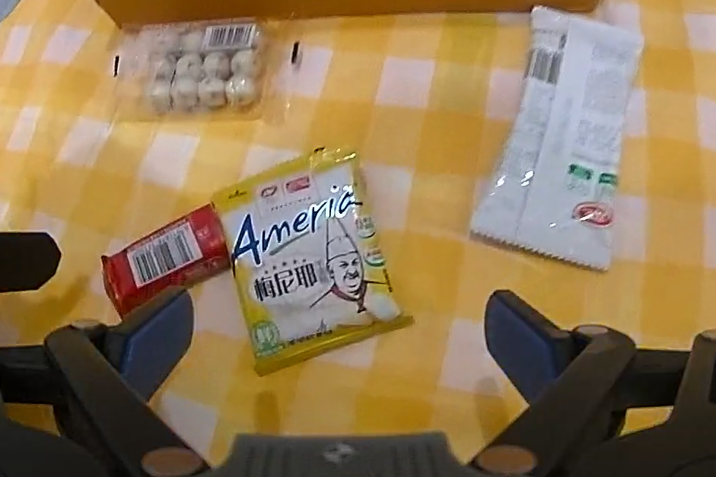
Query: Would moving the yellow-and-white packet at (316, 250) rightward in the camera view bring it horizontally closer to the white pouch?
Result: yes
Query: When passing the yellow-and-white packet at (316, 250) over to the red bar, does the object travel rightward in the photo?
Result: no
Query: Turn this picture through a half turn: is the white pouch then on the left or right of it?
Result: left
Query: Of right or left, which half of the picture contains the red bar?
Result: left
